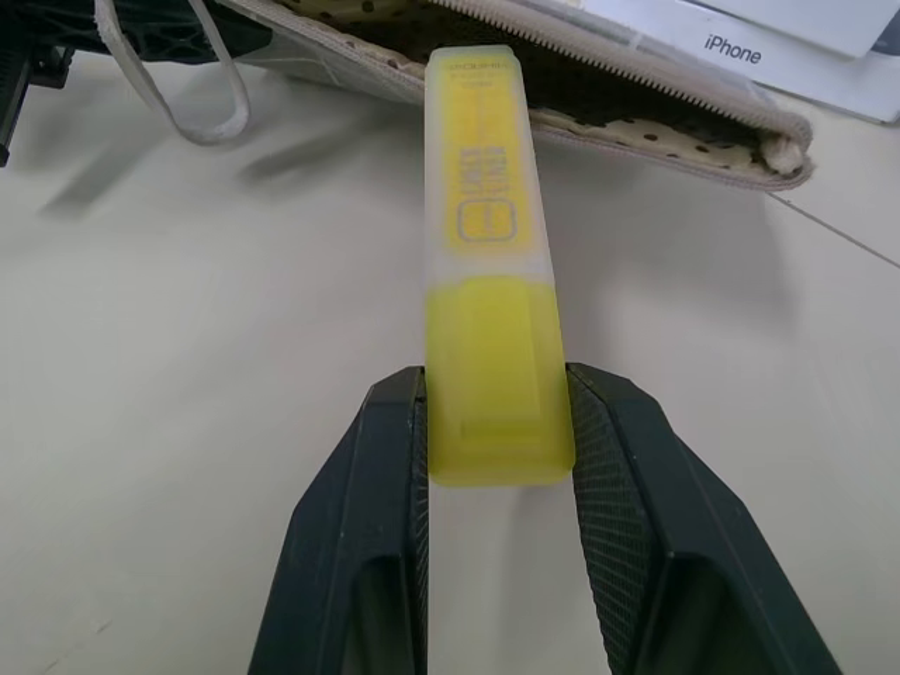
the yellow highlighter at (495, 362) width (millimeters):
23
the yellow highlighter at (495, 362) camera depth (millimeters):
92
